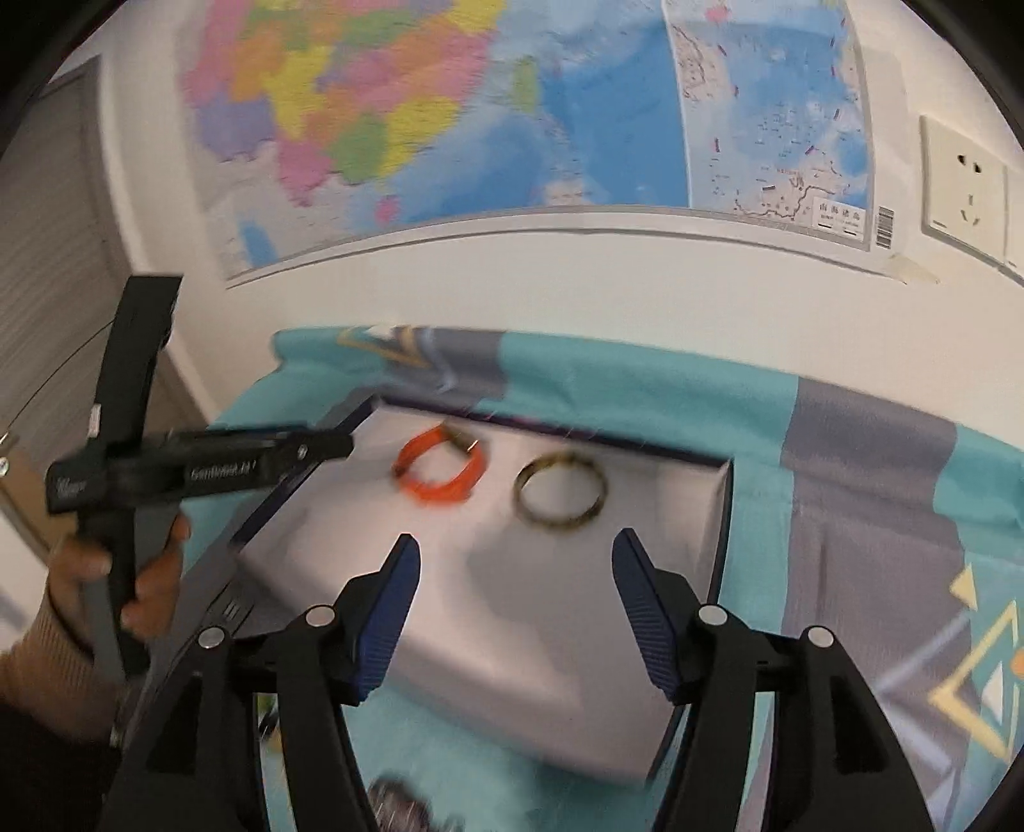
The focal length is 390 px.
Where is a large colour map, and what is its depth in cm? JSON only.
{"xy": [400, 131], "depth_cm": 25.6}
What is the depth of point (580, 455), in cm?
26.5
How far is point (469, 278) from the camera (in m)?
0.339
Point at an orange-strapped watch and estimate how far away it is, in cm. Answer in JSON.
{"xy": [456, 489], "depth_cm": 25.5}
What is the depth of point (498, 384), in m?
0.374
